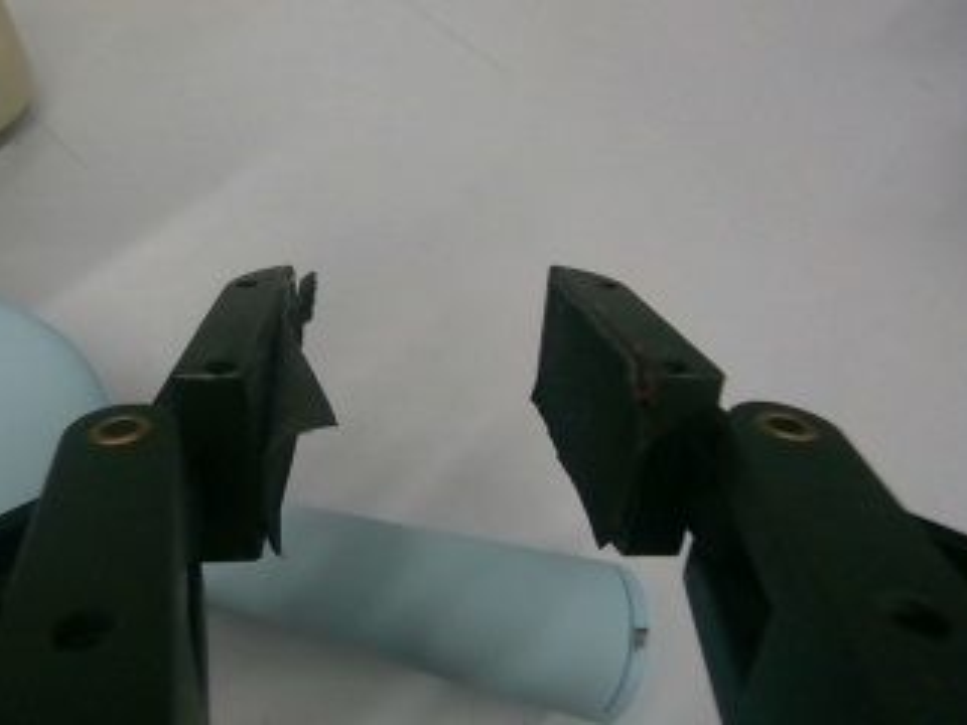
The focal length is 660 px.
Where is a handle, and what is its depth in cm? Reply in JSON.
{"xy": [460, 605], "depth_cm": 11.9}
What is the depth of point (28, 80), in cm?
17.7
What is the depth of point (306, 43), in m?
0.211
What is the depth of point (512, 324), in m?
0.177
